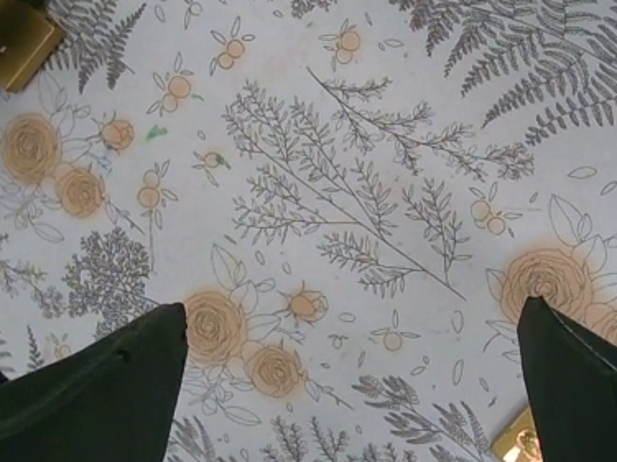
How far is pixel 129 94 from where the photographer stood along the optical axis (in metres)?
0.36

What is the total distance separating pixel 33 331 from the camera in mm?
379

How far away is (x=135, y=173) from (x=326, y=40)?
125 millimetres

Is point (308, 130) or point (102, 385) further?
point (308, 130)

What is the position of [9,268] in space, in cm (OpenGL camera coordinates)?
(-17.1, -2.2, -38.3)

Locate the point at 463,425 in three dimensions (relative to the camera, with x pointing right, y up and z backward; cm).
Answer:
(7.5, -9.4, -30.7)

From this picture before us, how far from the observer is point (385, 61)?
31.4cm

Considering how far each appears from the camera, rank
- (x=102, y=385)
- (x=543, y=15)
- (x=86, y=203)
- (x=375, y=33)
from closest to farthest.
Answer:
(x=102, y=385)
(x=543, y=15)
(x=375, y=33)
(x=86, y=203)

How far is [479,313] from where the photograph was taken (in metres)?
0.30

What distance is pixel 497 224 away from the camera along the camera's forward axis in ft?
0.98

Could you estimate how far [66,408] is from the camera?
0.302 ft

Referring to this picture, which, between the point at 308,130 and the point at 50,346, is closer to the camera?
the point at 308,130

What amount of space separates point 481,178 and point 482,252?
35mm

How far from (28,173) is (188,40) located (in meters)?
0.12

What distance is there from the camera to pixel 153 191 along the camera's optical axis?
0.35 m

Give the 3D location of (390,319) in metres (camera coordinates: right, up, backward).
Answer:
(0.041, -0.044, -0.317)

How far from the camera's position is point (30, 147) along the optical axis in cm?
37.6

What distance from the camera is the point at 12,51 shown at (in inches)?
14.30

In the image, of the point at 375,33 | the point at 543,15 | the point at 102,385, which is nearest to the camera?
the point at 102,385

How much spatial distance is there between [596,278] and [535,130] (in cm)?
7.4

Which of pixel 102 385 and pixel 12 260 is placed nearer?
pixel 102 385

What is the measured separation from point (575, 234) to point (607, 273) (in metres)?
0.02

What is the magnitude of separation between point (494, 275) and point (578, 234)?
43 millimetres
